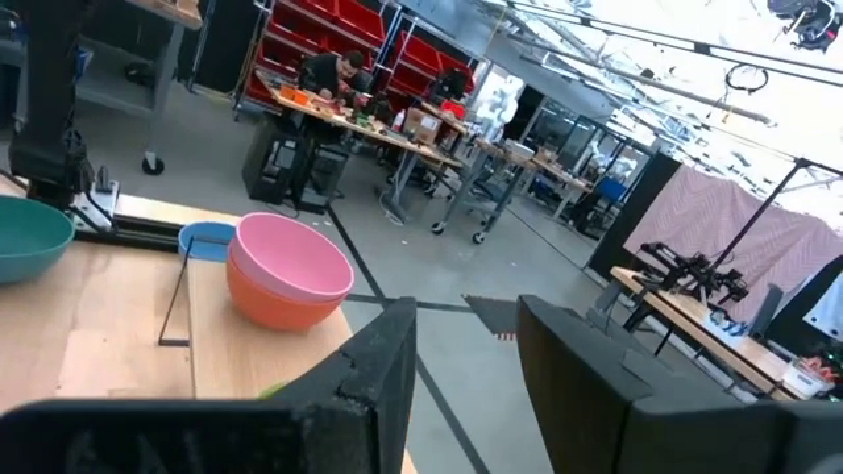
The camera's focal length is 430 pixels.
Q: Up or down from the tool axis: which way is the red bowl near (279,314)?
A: down
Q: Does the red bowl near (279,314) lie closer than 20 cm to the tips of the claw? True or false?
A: false
